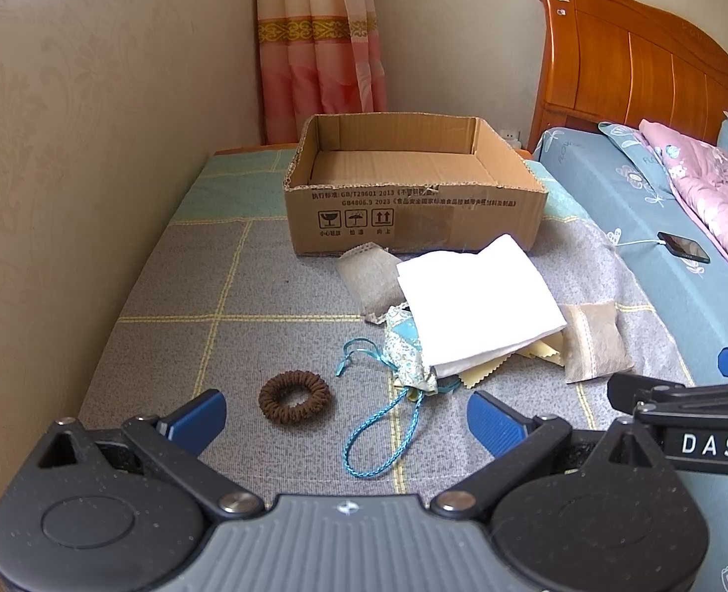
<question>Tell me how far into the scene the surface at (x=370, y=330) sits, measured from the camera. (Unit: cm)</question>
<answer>Roughly 29.5 centimetres from the viewpoint.</answer>
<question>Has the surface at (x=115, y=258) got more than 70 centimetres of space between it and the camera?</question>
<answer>Nope</answer>
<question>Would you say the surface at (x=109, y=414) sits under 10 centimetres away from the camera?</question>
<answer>Nope</answer>
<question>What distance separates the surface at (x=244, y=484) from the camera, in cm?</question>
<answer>It's about 20.1 centimetres away.</answer>
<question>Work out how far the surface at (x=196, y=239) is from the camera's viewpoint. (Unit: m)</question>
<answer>Roughly 0.384 metres.</answer>
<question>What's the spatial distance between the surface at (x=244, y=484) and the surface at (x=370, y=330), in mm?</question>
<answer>Straight line: 152 millimetres.</answer>
